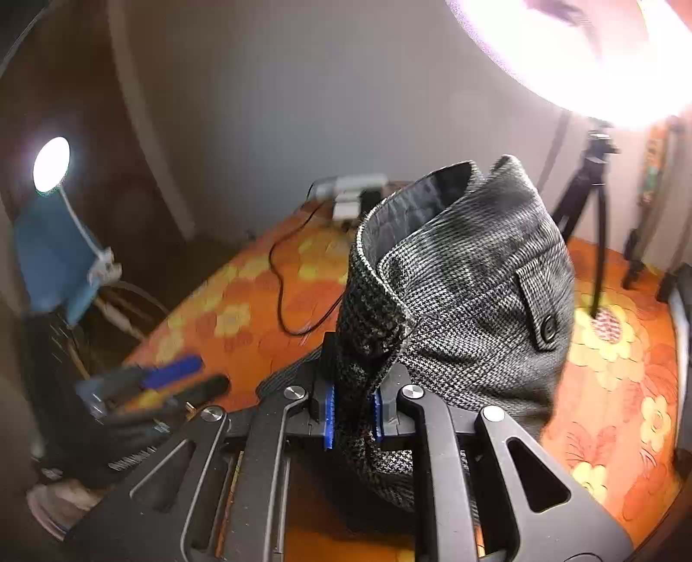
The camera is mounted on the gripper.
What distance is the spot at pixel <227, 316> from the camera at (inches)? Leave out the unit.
14.3
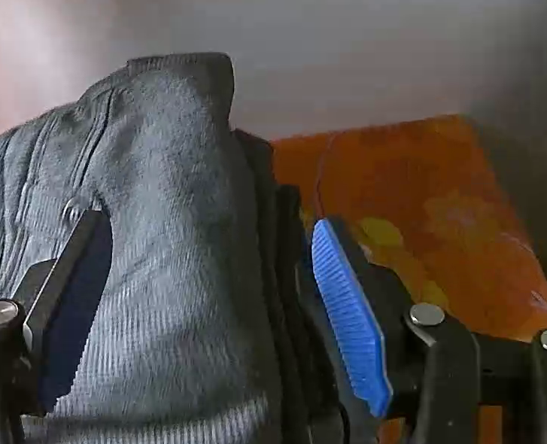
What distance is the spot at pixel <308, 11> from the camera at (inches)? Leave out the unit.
12.5
